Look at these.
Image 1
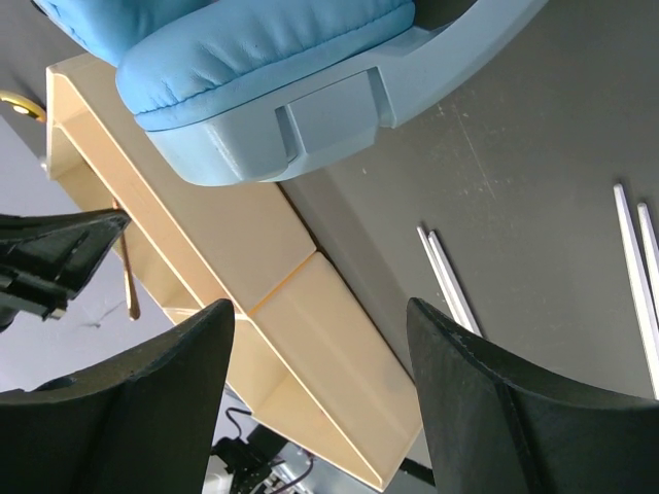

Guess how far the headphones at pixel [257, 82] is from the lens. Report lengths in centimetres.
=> Approximately 9.7 cm.
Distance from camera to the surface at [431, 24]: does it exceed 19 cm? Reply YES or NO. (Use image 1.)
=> NO.
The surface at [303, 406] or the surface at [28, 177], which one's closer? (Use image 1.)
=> The surface at [303, 406].
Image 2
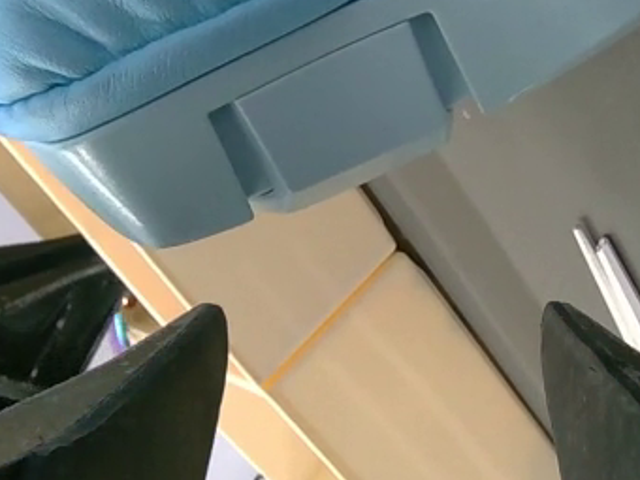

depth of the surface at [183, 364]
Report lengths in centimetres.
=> Approximately 11.9 cm.
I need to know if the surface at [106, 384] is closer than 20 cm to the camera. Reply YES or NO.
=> YES.
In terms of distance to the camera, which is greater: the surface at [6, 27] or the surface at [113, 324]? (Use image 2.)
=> The surface at [113, 324].
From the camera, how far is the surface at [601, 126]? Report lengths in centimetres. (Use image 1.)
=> Approximately 12.9 cm.
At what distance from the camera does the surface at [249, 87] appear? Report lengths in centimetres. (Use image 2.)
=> Approximately 8.4 cm.
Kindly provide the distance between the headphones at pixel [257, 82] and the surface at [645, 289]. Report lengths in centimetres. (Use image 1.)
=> Approximately 15.7 cm.
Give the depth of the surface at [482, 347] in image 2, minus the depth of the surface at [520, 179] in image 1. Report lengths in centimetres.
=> 12.0 cm.
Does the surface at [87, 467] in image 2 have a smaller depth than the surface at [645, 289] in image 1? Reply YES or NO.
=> YES.
